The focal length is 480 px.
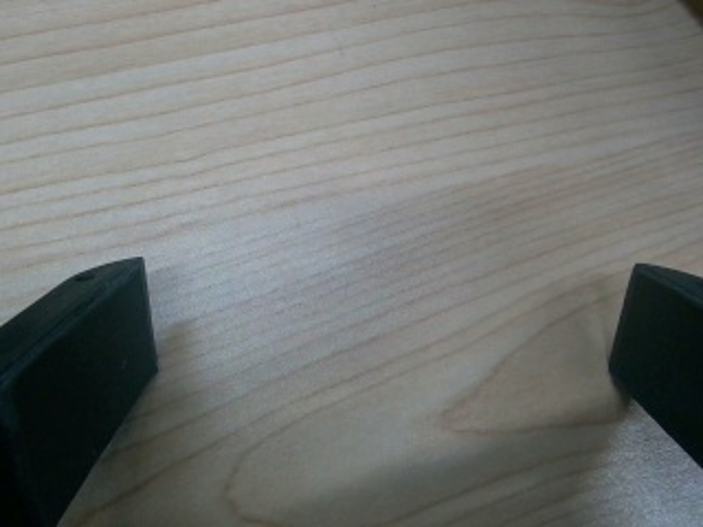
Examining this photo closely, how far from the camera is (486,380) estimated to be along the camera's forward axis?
97 millimetres

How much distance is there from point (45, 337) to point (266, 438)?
0.149 ft

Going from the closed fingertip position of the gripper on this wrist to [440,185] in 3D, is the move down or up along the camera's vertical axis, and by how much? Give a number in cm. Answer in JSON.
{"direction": "up", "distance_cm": 2.7}

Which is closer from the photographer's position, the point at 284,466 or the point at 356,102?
the point at 284,466

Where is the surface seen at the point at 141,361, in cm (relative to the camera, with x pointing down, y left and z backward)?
(1.7, 3.6, -8.0)

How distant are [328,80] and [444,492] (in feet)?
0.343

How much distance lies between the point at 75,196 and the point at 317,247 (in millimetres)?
60

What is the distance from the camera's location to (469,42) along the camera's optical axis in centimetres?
13.8

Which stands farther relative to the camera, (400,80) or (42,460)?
(400,80)

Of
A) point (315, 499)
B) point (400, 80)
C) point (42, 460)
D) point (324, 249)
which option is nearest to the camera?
point (42, 460)

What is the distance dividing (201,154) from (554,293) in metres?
0.090

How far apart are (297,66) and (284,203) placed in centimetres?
4.4

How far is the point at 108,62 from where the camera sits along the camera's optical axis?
0.429 ft

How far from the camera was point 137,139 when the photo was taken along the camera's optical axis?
0.393ft

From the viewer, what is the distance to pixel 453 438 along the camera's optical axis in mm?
92

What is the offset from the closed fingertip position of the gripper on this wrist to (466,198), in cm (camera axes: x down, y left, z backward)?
(-2.3, -2.1, -0.2)

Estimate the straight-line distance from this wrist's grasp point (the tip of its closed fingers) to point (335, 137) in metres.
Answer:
0.042

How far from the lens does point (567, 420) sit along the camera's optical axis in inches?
3.71

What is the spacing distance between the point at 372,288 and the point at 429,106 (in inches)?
2.15

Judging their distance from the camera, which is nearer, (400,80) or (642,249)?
(642,249)

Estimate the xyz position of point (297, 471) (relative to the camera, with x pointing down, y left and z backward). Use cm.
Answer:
(3.9, 1.0, -8.9)

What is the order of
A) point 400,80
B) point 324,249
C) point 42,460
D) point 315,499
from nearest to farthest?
point 42,460, point 315,499, point 324,249, point 400,80

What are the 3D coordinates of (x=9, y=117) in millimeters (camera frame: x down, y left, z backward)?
(-38, 90, -122)

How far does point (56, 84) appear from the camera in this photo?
0.127 m

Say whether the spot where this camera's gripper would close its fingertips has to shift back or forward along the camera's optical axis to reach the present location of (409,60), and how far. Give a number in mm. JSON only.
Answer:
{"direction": "forward", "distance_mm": 21}

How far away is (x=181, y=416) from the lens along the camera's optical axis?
9.2 centimetres

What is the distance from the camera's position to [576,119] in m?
0.127
